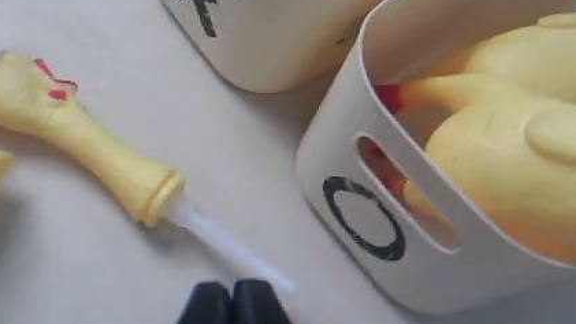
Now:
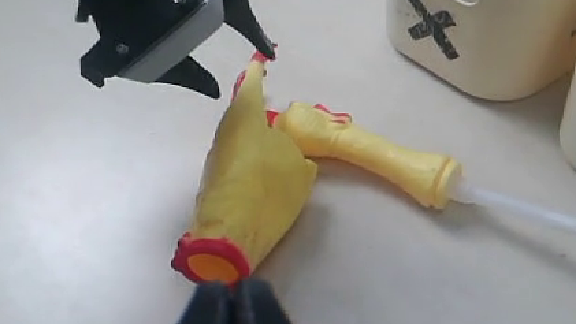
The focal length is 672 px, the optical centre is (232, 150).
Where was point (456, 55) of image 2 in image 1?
[213, 34]
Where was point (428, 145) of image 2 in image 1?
[162, 134]
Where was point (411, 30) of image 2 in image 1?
out of view
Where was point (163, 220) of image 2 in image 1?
out of view
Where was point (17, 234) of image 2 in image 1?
out of view
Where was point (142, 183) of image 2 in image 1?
out of view
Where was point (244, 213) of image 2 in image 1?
out of view
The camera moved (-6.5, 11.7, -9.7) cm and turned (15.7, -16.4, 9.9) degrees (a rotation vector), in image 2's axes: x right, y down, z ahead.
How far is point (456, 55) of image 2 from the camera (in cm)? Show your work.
In image 1: (213, 34)
Lens distortion: small
Without the rotation = (213, 34) rotated by (-15.7, 16.4, -9.9) degrees = (405, 207)
Shift in y = 207 - 55 = 152 px
Pixels from centre = 207 - 150 = 57 px
Depth = (focal length * move down - pixels from centre * move ahead) / shift = (672 * 11.7 - 57 * (-9.7)) / 152 = (7862.4 - (-552.9)) / 152 = 8415.3 / 152 = 55.4 cm
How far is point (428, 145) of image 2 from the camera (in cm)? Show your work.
In image 1: (162, 134)
Lens distortion: small
Without the rotation = (162, 134) rotated by (-15.7, 16.4, -9.9) degrees = (372, 319)
Shift in y = 319 - 145 = 174 px
Pixels from centre = 319 - 150 = 169 px
Depth = (focal length * move down - pixels from centre * move ahead) / shift = (672 * 11.7 - 169 * (-9.7)) / 174 = (7862.4 - (-1639.3)) / 174 = 9501.7 / 174 = 54.6 cm
